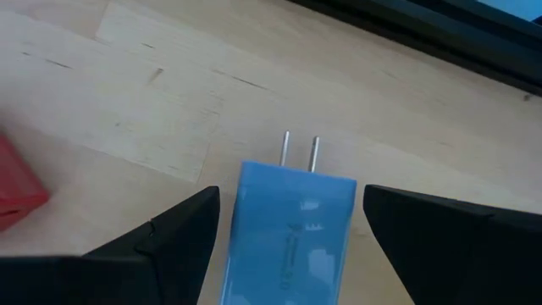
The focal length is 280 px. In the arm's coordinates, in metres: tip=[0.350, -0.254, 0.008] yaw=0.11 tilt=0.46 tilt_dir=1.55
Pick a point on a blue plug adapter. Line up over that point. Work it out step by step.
Blue plug adapter: pixel (288, 240)
Going straight down, the gripper lands at: (295, 198)
Gap right in the image ~ -0.004 m
Gap up in the image ~ -0.015 m
Image right, in the arm's axes = (cos(yaw), sin(yaw)) = (cos(0.11), sin(0.11)) = (0.994, 0.110)
Image up, in the arm's axes = (-sin(yaw), cos(yaw)) = (-0.110, 0.994)
Move = gap right * image right + gap up * image up = -0.004 * (0.994, 0.110) + (-0.015) * (-0.110, 0.994) = (-0.002, -0.015) m
New position = tip + move = (0.350, -0.254) + (-0.002, -0.015) = (0.348, -0.269) m
Length of the move = sqrt((-0.002)**2 + (-0.015)**2) = 0.015 m
Lined up already (within 0.02 m)? 0.015 < 0.02, so yes
